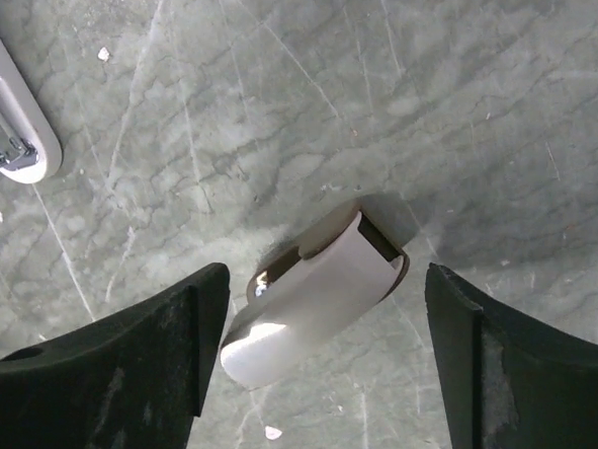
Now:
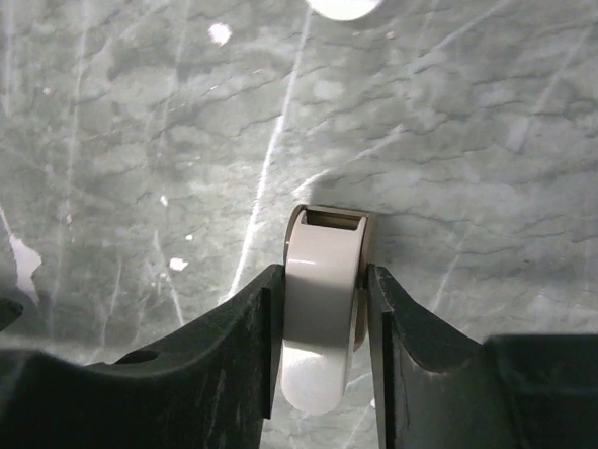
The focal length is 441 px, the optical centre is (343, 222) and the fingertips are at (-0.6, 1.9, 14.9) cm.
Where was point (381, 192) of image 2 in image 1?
[154, 276]
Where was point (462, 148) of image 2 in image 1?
[176, 225]
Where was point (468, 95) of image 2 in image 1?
[153, 188]
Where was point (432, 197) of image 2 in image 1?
[185, 266]
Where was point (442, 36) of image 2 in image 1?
[110, 158]
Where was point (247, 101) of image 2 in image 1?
[39, 251]
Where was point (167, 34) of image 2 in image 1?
out of view
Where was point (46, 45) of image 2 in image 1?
out of view
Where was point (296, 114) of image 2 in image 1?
[70, 246]
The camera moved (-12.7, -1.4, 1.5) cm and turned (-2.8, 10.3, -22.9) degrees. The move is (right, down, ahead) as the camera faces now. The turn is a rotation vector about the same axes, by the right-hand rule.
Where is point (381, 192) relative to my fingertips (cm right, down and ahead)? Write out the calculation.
In image 1: (154, 276)
Lens distortion: small
Corrected for the turn = (154, 276) rotated by (2.8, -10.3, 22.9) degrees = (51, 157)
Disparity in x = 51 − 381 = -330 px
Pixels from centre = 51 − 343 = -292 px
Depth = (focal length × move right − pixels from centre × move ahead) ÷ disparity = (441 × (-12.7) − (-292) × 1.5) ÷ (-330) = (-5600.7 − (-438)) ÷ (-330) = -5162.7 ÷ (-330) = 15.6 cm
Right of the camera = (x − centre x) × depth ÷ focal length = (381 − 343) × 15.6 ÷ 441 = 1.3 cm
Down from the camera = (y − centre y) × depth ÷ focal length = (192 − 222) × 15.6 ÷ 441 = -1.1 cm
Offset = (right, down, depth) − fingertips = (1.3, -1.1, 15.6) − (-0.6, 1.9, 14.9) = (1.9, -3.0, 0.7) cm
If I closed now, would that point be between the fingertips? no
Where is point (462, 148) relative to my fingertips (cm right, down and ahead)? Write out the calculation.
In image 1: (176, 225)
Lens distortion: small
Corrected for the turn = (176, 225) rotated by (2.8, -10.3, 22.9) degrees = (97, 115)
Disparity in x = 97 − 462 = -365 px
Pixels from centre = 97 − 343 = -246 px
Depth = (focal length × move right − pixels from centre × move ahead) ÷ disparity = (441 × (-12.7) − (-246) × 1.5) ÷ (-365) = (-5600.7 − (-369)) ÷ (-365) = -5231.7 ÷ (-365) = 14.3 cm
Right of the camera = (x − centre x) × depth ÷ focal length = (462 − 343) × 14.3 ÷ 441 = 3.9 cm
Down from the camera = (y − centre y) × depth ÷ focal length = (148 − 222) × 14.3 ÷ 441 = -2.4 cm
Offset = (right, down, depth) − fingertips = (3.9, -2.4, 14.3) − (-0.6, 1.9, 14.9) = (4.5, -4.3, -0.6) cm
If I closed now, would that point be between the fingertips? no
